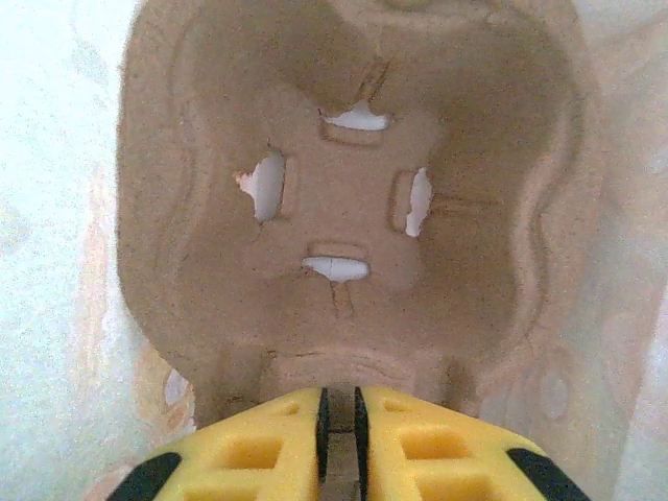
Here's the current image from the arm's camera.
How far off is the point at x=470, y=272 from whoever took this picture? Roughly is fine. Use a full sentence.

The point at x=470, y=272 lies at roughly 118 mm from the camera.

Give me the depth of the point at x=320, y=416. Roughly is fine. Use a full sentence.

As far as I can tell, the point at x=320, y=416 is 76 mm from the camera.

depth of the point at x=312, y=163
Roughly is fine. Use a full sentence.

In camera coordinates, the point at x=312, y=163 has a depth of 130 mm.

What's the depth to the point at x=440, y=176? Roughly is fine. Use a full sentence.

The range from the camera to the point at x=440, y=176 is 129 mm.

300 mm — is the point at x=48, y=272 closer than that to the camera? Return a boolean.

True

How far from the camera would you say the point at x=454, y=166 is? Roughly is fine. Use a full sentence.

Measured from the camera, the point at x=454, y=166 is 125 mm away.

